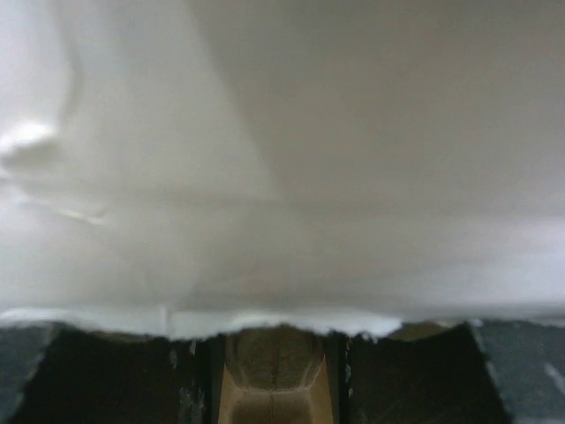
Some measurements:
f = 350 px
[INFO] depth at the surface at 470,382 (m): 0.03
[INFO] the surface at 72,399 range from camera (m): 0.03
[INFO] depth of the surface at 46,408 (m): 0.03
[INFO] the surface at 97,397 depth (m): 0.03
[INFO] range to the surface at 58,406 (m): 0.03
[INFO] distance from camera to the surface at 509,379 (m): 0.03
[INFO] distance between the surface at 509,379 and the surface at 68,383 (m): 0.04
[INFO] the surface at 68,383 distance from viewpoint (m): 0.03
